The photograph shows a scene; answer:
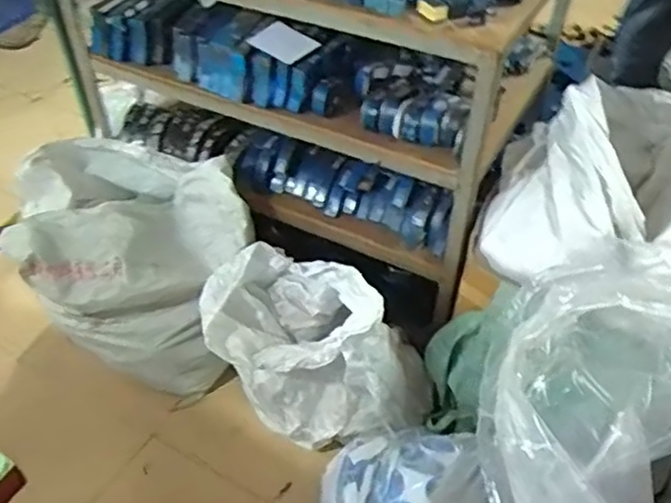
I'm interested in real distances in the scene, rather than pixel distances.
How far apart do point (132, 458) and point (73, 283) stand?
0.46 metres

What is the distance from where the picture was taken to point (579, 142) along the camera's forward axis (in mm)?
1358

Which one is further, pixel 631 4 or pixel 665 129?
pixel 631 4

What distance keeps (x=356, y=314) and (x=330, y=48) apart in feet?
2.02

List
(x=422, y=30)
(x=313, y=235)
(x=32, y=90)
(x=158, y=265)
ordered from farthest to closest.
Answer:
1. (x=32, y=90)
2. (x=313, y=235)
3. (x=158, y=265)
4. (x=422, y=30)

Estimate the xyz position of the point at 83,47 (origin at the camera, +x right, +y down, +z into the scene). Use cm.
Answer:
(-61.9, -50.2, 162.4)

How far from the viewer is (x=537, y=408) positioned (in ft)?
1.85

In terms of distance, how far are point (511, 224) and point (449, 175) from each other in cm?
17.8

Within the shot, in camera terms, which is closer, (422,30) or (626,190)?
(422,30)

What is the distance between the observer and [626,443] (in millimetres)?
557

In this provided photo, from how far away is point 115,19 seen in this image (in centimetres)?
146.6

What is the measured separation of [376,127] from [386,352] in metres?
0.48

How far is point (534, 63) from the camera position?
5.395 feet

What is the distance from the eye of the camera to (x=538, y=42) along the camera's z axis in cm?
161.4

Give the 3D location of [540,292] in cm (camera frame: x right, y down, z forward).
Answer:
(18.7, 3.7, 60.2)

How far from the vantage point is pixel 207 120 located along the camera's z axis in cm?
171.3

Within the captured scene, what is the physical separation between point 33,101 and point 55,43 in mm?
305

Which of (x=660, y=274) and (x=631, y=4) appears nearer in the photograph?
(x=660, y=274)

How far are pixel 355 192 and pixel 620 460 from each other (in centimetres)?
115.8

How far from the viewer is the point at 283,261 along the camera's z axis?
157.2 centimetres

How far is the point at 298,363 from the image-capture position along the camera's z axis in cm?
140.3

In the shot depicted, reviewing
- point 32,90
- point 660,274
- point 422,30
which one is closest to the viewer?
point 660,274

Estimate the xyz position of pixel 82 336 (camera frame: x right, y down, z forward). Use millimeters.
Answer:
(-611, 205, 1587)
